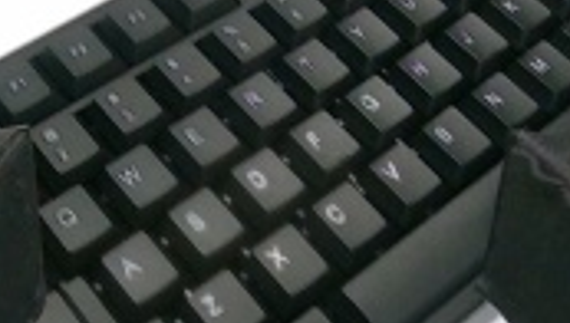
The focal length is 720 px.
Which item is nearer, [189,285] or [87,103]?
[189,285]

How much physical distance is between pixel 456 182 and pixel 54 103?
0.103 m

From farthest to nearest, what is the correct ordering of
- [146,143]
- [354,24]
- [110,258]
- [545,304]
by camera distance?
[354,24], [146,143], [110,258], [545,304]

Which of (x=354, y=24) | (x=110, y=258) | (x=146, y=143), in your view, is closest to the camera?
(x=110, y=258)

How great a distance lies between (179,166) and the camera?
176 mm

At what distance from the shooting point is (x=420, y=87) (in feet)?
0.640

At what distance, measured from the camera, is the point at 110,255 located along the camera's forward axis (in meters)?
0.158

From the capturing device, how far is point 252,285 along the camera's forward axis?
0.534 feet

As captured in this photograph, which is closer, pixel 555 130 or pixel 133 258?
pixel 133 258

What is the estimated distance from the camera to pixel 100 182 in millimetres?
170

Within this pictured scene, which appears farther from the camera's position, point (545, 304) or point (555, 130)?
point (555, 130)

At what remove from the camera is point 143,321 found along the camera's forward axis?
6.05 inches

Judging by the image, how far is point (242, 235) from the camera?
0.542ft

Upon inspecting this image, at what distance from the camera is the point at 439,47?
20.8 centimetres

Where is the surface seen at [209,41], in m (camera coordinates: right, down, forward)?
(-0.021, -0.032, 0.197)

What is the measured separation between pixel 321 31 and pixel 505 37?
53mm

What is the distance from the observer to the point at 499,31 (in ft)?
0.704

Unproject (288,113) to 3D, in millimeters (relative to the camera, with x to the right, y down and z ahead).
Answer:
(0, -12, 185)

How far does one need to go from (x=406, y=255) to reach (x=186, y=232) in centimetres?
5.2

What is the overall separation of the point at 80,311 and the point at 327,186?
67 millimetres

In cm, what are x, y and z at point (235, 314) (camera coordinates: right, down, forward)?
(-1.1, 3.4, 15.4)

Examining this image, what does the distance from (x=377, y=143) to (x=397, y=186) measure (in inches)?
0.54

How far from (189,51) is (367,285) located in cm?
7.7
